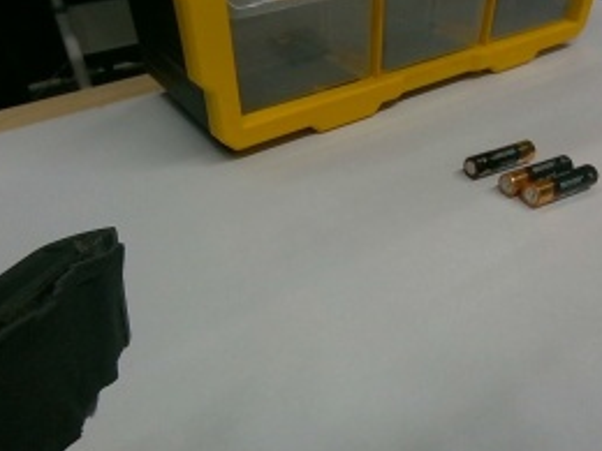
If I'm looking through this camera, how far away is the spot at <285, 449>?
18.4 cm
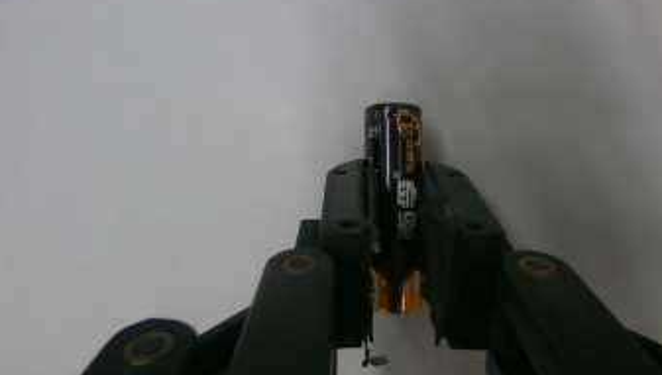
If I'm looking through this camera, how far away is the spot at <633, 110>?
11.5 cm
